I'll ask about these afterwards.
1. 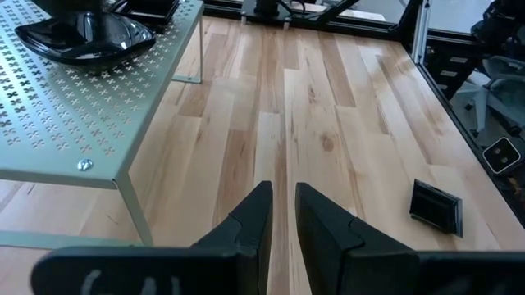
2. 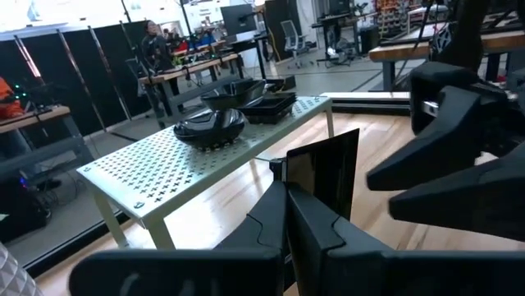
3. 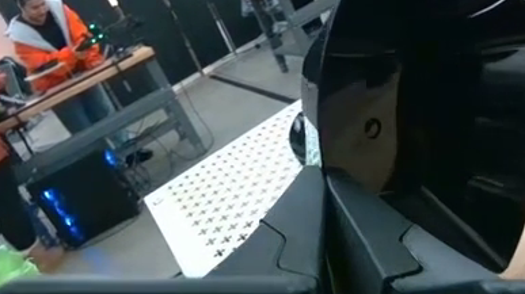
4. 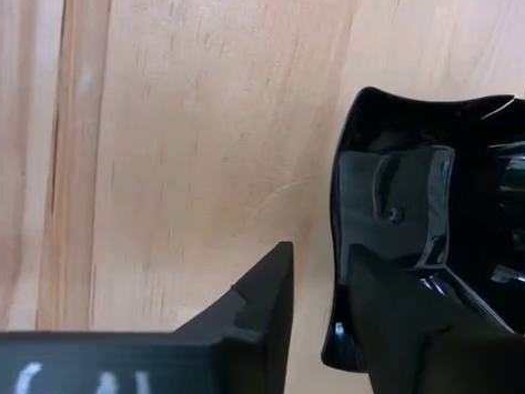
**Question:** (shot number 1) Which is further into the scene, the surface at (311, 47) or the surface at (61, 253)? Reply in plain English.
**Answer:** That would be the surface at (311, 47).

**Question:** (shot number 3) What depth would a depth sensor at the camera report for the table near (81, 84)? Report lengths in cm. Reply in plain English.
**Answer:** Close to 273.7 cm.

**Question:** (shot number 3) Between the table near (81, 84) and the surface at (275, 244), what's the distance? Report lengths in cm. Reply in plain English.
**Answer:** About 291.9 cm, straight-line.

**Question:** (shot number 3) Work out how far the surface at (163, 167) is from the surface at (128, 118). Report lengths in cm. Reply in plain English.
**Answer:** It comes to 42.7 cm.

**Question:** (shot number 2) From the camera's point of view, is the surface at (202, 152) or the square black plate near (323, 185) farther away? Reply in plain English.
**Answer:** My answer is the surface at (202, 152).

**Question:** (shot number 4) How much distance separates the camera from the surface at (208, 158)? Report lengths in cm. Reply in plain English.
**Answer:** The surface at (208, 158) sits about 12.0 cm away.

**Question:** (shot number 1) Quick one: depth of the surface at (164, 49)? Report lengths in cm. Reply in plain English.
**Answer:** That's 28.3 cm.

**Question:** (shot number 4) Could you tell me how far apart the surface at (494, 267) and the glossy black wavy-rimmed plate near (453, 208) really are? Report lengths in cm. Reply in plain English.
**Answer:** The distance is about 2.7 cm.

